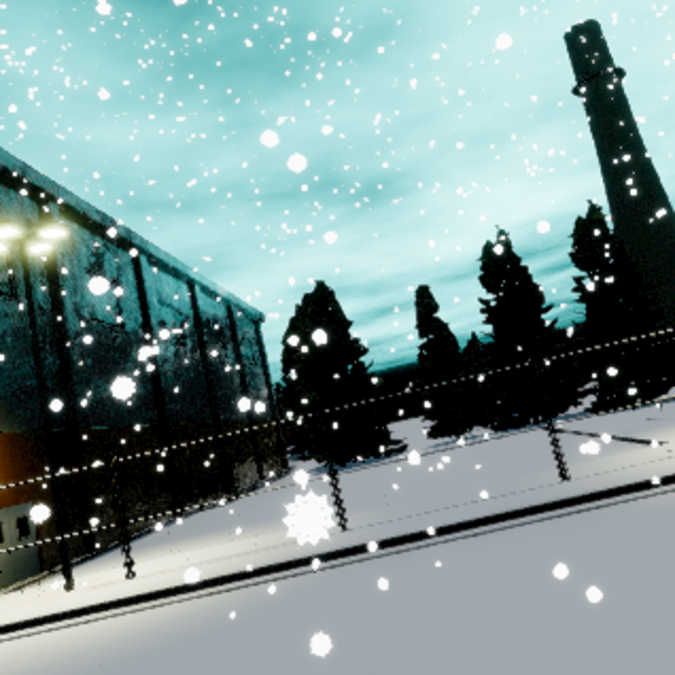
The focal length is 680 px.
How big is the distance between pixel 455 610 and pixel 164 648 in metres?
4.85

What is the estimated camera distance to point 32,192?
28795 millimetres

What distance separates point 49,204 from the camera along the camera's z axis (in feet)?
98.7

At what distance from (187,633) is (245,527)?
13.4 metres

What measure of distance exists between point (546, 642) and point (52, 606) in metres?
13.1

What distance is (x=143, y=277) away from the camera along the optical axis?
3967cm

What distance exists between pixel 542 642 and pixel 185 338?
135 ft

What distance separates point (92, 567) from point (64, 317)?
422 inches

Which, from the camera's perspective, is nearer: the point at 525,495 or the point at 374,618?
the point at 374,618

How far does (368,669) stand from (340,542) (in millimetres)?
7747

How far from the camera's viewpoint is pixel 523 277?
46.9 metres

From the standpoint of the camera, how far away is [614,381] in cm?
4060

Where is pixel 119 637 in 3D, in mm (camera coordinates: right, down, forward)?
(-3906, 5346, 12838)

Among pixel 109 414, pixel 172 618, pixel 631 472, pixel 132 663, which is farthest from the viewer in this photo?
pixel 109 414

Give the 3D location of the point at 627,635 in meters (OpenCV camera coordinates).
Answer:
(2.99, 3.04, 7.18)

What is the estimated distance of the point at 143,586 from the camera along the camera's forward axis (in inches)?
638

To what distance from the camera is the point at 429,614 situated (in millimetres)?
9609

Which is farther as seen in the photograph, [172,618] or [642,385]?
[642,385]

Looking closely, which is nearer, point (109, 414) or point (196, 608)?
point (196, 608)

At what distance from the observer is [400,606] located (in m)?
10.4

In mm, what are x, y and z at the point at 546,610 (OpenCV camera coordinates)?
(2584, 3322, 8596)

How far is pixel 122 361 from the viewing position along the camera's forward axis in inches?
1397

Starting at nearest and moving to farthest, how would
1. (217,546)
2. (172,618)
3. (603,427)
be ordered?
(172,618)
(217,546)
(603,427)
